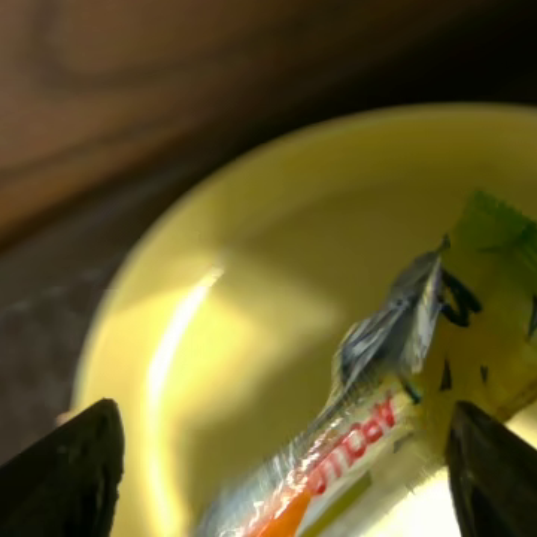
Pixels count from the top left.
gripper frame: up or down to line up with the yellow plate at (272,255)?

up

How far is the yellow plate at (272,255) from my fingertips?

approx 1.9 inches

